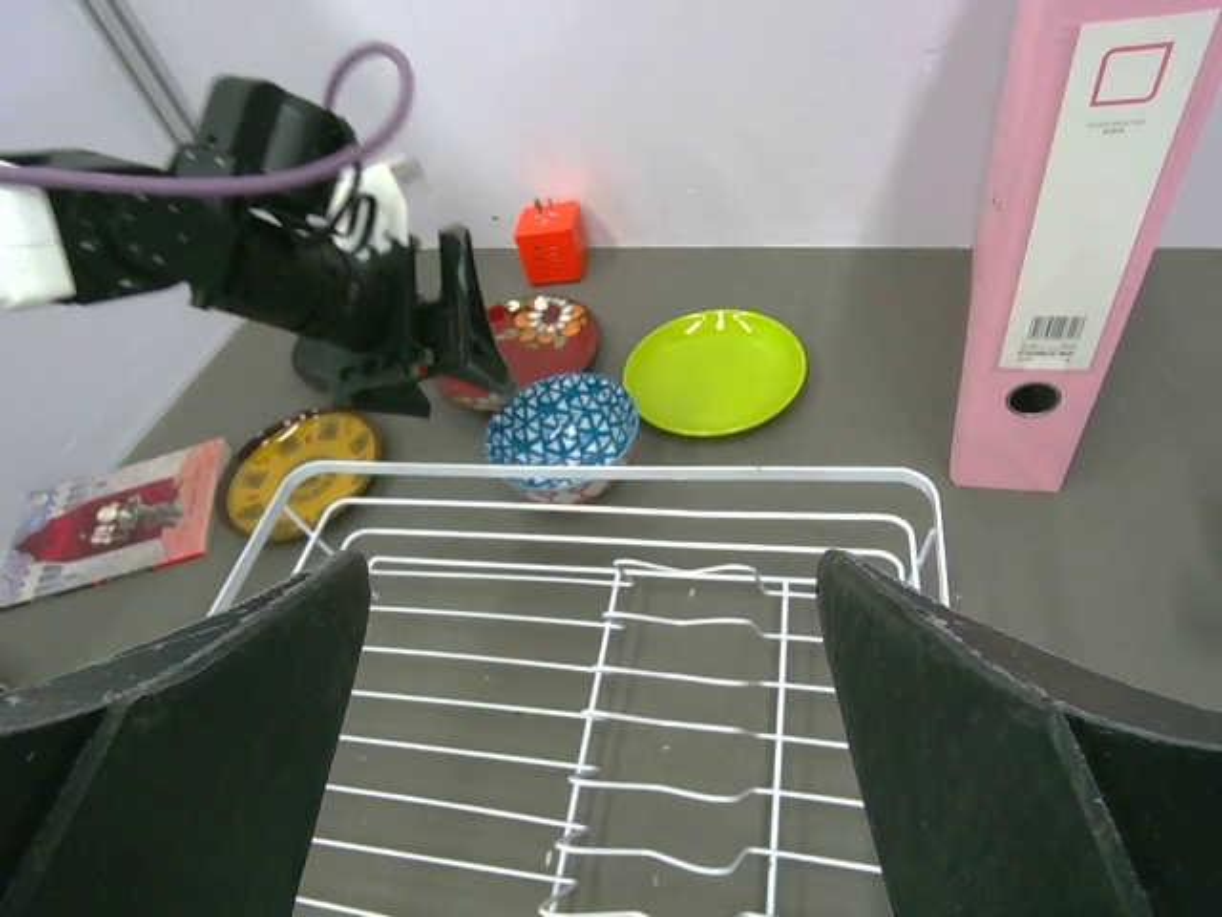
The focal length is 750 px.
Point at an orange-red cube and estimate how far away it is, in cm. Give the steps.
Location: (548, 234)
Edges: (546, 203), (553, 281)
Apparent size = sqrt((553 - 546)^2 + (281 - 203)^2) = 78 px
Real size ≈ 7.9 cm
Distance from the camera = focal length * real size / apparent size = 750 * 7.9 / 78 = 76.0 cm
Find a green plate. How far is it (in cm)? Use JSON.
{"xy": [711, 373], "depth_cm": 63.8}
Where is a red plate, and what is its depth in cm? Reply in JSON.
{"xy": [545, 333], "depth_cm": 71.9}
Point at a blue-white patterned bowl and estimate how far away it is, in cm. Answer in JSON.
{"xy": [575, 419], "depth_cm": 57.5}
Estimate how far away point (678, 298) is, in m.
0.724
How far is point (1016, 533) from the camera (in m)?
0.488
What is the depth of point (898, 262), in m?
0.693
